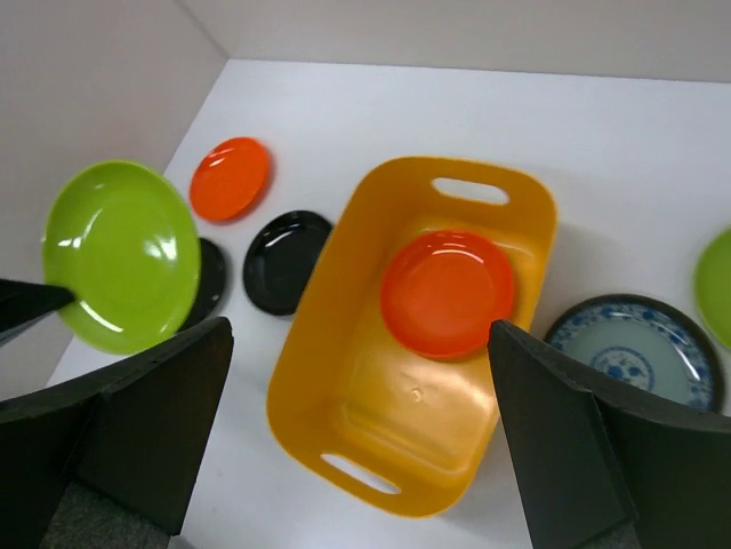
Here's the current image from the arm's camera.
From the blue-patterned plate seen at (637, 340), in which camera directions and by how much does the smooth yellow-orange plastic bin seen at (354, 397) lie? Left/right, up/down, forward/back please.
a. left: 0.27 m; down: 0.08 m; forward: 0.09 m
b. left: 0.27 m; up: 0.08 m; forward: 0.09 m
c. right: 0.27 m; up: 0.08 m; forward: 0.09 m
d. right: 0.27 m; down: 0.08 m; forward: 0.09 m
Answer:
a
Which direction, right or left, would a robot push the smooth yellow-orange plastic bin seen at (354, 397) to get it to the green plate seen at (120, 239)?
a. left
b. right
Answer:
a
Up or down: where is the green plate seen at (120, 239) in the image relative to the smooth yellow-orange plastic bin seen at (354, 397)?
a. down
b. up
Answer:
b
